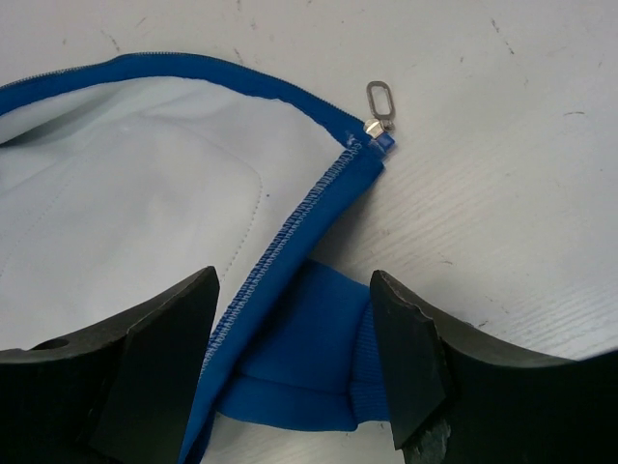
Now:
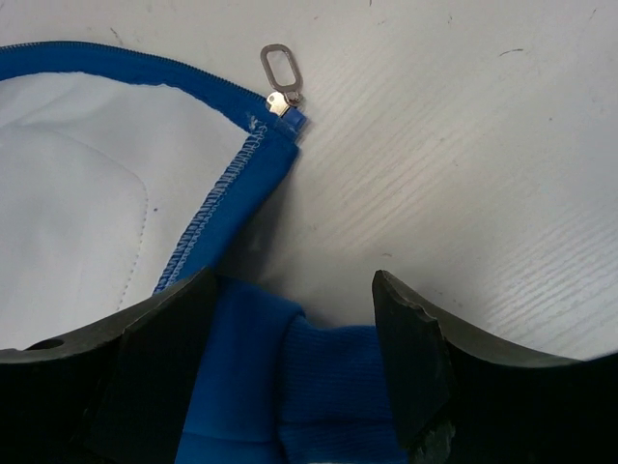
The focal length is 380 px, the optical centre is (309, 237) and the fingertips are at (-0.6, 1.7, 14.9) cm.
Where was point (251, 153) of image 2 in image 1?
[345, 164]
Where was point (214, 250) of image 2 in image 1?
[312, 235]
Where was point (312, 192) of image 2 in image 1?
[391, 203]
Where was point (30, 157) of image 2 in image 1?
[148, 141]
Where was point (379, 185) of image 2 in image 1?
[449, 204]
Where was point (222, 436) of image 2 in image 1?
[301, 385]
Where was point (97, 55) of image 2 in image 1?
[219, 68]
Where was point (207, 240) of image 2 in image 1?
[307, 225]
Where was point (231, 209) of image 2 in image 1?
[327, 204]
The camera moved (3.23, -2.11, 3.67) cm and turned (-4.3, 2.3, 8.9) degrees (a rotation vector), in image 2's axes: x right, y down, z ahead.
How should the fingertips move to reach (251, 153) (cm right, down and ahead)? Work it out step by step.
Match in image 1: (345, 164)
Lens distortion: small
Without the rotation = (345, 164) rotated by (4.3, -2.3, -8.9) degrees = (316, 131)
Parallax in x = 316 - 251 = 65 px
Pixels from centre = 316 - 309 = 7 px
Depth = (focal length · move right - pixels from centre · move ahead) / parallax = (380 · 3.23 - 7 · 3.67) / 65 = (1227.4 - 25.69) / 65 = 1201.71 / 65 = 18.5 cm
Right of the camera = (x - centre x) · depth / focal length = (251 - 309) · 18.5 / 380 = -2.8 cm
Down from the camera = (y - centre y) · depth / focal length = (153 - 237) · 18.5 / 380 = -4.1 cm
From the fingertips = (right, down, depth) - fingertips = (-2.8, -4.1, 18.5) - (-0.6, 1.7, 14.9) = (-2.2, -5.8, 3.6) cm
Between the fingers? no
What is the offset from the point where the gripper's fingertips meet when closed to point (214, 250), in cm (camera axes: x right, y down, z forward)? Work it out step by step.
Match in image 1: (312, 235)
Lens distortion: small
Without the rotation = (312, 235) rotated by (4.3, -2.3, -8.9) degrees = (294, 207)
Parallax in x = 294 - 214 = 80 px
Pixels from centre = 294 - 309 = -15 px
Depth = (focal length · move right - pixels from centre · move ahead) / parallax = (380 · 3.23 - (-15) · 3.67) / 80 = (1227.4 - (-55.05)) / 80 = 1282.45 / 80 = 16.0 cm
Right of the camera = (x - centre x) · depth / focal length = (214 - 309) · 16.0 / 380 = -4.0 cm
Down from the camera = (y - centre y) · depth / focal length = (250 - 237) · 16.0 / 380 = 0.5 cm
From the fingertips = (right, down, depth) - fingertips = (-4.0, 0.5, 16.0) - (-0.6, 1.7, 14.9) = (-3.4, -1.2, 1.1) cm
Between the fingers? no
